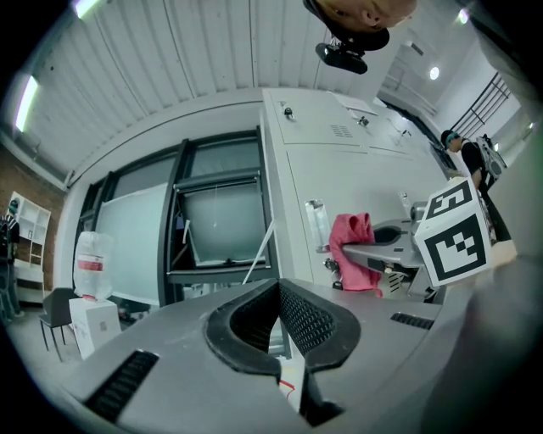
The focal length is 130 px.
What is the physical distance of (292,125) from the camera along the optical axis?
352 mm

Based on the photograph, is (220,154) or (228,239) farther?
(220,154)

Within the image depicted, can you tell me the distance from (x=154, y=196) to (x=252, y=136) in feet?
4.49

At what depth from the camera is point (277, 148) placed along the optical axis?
0.31 meters

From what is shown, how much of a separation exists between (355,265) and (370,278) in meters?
0.03

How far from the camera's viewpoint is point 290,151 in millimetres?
309

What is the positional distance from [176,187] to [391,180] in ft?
4.97

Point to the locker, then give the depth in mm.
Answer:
(355, 186), 278 mm

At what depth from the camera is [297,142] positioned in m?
0.32

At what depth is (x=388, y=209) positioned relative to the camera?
25.9 cm

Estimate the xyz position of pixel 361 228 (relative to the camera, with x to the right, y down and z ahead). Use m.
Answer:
(0.128, 0.019, 0.165)

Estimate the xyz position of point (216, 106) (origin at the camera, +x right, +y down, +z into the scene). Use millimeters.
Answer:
(-626, -1199, 1082)

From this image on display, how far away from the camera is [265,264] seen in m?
0.88

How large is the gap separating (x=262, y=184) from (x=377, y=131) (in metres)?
0.87

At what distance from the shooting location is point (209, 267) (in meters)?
1.15

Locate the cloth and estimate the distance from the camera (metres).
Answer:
(357,275), 0.167 metres

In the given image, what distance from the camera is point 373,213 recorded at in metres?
0.26

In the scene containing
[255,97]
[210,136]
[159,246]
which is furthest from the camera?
[210,136]
